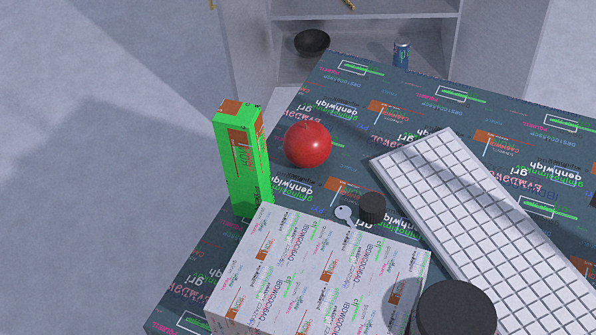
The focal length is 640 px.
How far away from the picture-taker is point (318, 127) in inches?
33.99

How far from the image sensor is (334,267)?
0.718 m

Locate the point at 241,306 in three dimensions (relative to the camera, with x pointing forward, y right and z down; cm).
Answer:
(69.5, -6.1, 15.0)

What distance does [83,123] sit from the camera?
215.7cm

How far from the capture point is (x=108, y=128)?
2.136 m

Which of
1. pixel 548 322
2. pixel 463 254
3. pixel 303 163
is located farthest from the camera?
pixel 303 163

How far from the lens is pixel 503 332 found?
0.711 m

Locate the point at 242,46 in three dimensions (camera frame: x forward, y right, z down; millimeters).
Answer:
(1815, -157, -341)

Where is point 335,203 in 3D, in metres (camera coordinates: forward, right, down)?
(0.853, 0.050, 0.048)

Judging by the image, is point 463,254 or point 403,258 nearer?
point 403,258

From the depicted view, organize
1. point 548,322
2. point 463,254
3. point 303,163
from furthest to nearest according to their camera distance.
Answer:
point 303,163 → point 463,254 → point 548,322

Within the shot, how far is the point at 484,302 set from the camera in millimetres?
644

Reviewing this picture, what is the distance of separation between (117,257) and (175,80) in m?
0.724

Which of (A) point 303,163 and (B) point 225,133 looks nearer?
(B) point 225,133

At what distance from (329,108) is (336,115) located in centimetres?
1.8

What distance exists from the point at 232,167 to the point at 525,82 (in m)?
1.290

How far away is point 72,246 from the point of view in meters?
1.845

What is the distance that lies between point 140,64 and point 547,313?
190.0 cm

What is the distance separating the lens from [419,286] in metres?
0.698

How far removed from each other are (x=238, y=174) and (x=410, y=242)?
23.2cm

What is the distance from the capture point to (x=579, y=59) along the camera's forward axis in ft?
7.243

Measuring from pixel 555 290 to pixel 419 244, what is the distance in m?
0.165
